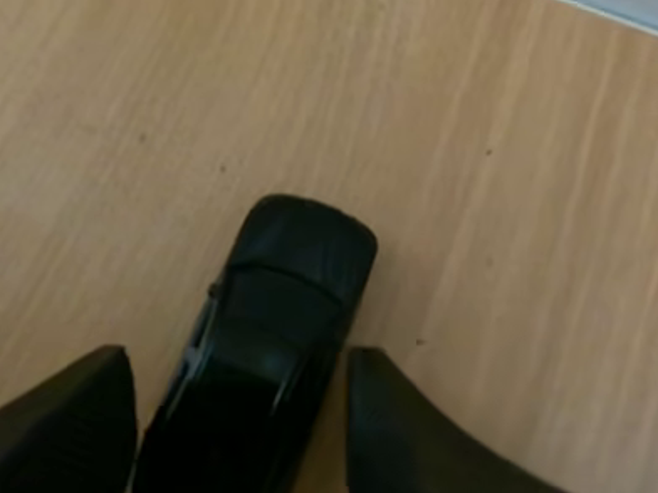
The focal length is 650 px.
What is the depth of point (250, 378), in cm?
11.4
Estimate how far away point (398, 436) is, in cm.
8.1
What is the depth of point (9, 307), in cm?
14.0
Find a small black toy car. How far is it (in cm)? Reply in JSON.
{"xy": [267, 344], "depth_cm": 11.7}
